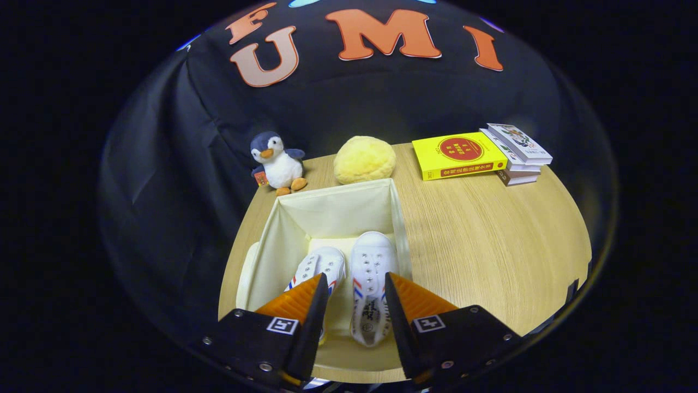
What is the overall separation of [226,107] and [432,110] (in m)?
0.90

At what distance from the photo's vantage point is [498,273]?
0.735 ft

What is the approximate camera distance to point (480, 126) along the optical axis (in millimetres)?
544

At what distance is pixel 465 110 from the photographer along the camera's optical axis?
505mm

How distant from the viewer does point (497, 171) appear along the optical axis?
1.320 ft

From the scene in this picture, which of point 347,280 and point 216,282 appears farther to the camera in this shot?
point 216,282

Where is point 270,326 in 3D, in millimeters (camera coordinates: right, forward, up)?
(-41, 60, -70)

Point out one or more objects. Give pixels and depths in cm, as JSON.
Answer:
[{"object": "penguin toy", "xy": [277, 162], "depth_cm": 47.0}, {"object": "yellow plush ball", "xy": [364, 159], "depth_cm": 40.4}, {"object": "worktop", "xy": [491, 234], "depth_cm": 28.7}, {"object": "storage box", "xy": [332, 209], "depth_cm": 29.1}]

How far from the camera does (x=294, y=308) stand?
8.9cm

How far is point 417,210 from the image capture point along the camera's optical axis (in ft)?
1.26

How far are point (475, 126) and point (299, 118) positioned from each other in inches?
28.78

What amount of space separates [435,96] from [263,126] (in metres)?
0.72

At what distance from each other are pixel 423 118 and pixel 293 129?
0.53m

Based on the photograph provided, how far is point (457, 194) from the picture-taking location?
0.39 meters

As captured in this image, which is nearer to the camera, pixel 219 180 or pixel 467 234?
pixel 467 234

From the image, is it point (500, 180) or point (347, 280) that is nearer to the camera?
point (347, 280)

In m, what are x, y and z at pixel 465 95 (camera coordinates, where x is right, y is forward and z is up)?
(0.420, 0.455, 0.469)

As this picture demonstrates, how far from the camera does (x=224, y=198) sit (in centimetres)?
75.9
